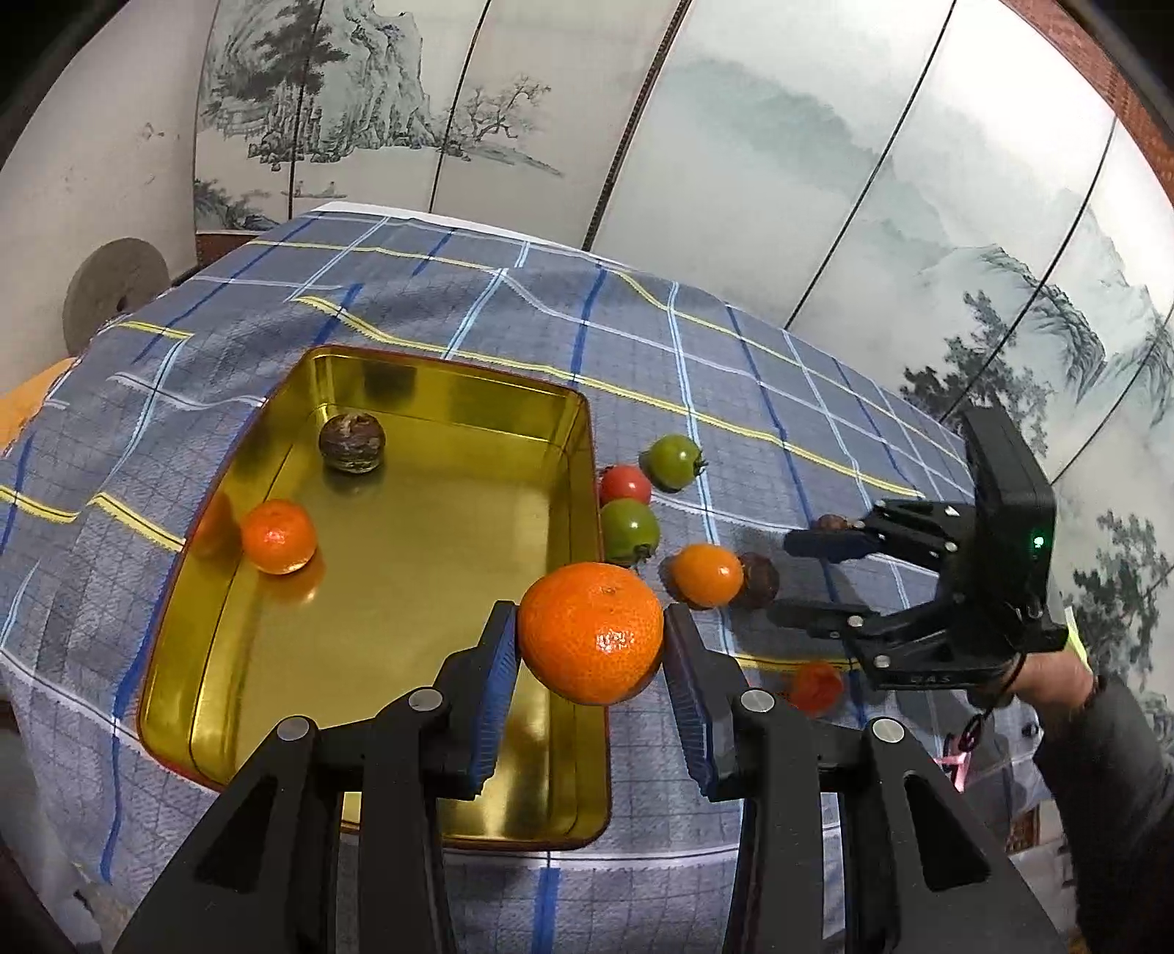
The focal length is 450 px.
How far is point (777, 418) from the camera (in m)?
0.428
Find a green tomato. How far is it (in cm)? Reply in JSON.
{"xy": [629, 525], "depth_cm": 23.5}
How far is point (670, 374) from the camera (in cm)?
41.1
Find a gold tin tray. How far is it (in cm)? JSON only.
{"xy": [478, 498], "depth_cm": 25.3}
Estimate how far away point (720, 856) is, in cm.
15.5
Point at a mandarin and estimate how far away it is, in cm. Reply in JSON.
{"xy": [588, 621], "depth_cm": 10.1}
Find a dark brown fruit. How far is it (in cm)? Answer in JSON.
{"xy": [352, 442], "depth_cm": 21.8}
